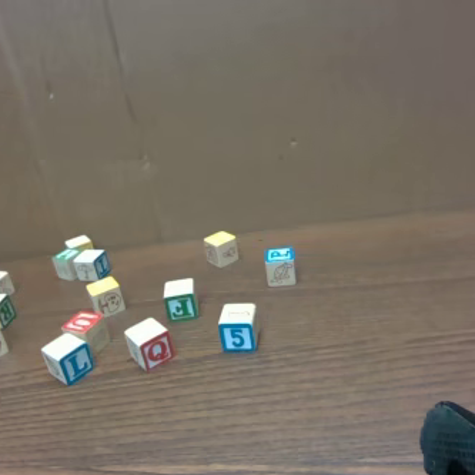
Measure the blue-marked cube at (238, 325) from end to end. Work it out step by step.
Physical size: about 4.2 cm
Edge pixels: (238, 303), (238, 351)
Size in pixels = 351 - 303 = 48 px
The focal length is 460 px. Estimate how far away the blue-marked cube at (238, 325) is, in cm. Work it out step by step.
Distance = focal length * physical size / size in pixels = 460 * 4.2 / 48 = 40.2 cm
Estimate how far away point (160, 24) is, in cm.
53.1
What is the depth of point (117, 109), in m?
0.581
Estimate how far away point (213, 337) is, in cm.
43.1
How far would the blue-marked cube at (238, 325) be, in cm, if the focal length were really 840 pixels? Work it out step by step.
Distance = focal length * physical size / size in pixels = 840 * 4.2 / 48 = 73.5 cm
